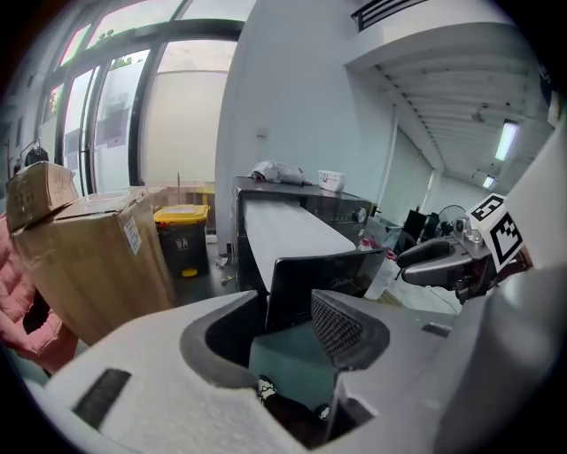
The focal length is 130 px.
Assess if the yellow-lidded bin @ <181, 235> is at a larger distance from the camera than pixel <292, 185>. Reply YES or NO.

YES

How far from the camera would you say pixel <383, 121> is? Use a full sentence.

Pixel <383, 121> has a depth from the camera of 137.9 cm.

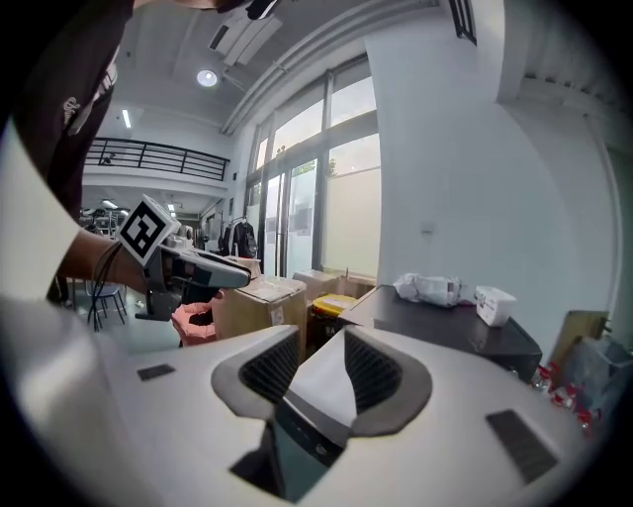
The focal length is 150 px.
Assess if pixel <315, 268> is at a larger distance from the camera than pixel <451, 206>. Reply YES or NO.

YES

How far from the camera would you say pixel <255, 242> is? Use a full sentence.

Pixel <255, 242> has a depth from the camera of 285.9 cm.

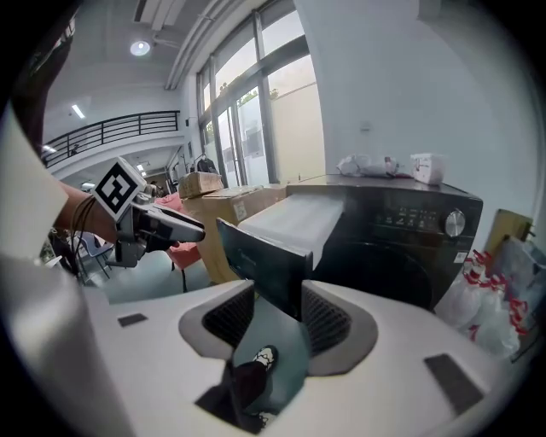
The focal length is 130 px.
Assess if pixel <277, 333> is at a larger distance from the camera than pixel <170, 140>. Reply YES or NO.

NO

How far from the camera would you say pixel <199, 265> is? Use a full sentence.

Pixel <199, 265> has a depth from the camera of 123.3 cm.

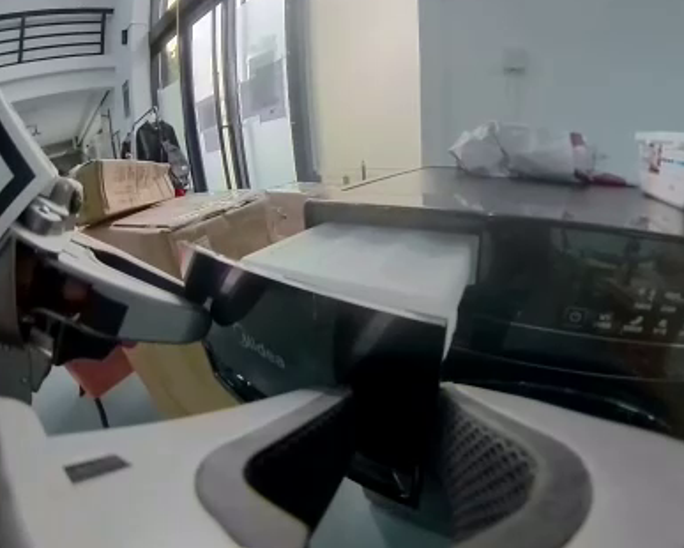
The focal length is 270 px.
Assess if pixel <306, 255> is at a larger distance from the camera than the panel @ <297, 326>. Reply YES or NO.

YES

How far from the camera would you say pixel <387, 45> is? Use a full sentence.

Pixel <387, 45> has a depth from the camera of 114.0 cm.

